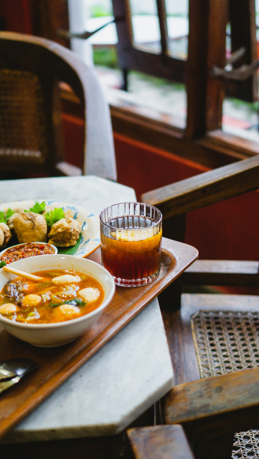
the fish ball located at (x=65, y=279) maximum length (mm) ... 31
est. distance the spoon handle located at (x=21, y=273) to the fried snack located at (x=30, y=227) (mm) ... 134
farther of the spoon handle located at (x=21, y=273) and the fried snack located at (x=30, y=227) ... fried snack
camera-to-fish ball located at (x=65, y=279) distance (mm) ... 710
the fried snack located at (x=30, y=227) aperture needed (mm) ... 43
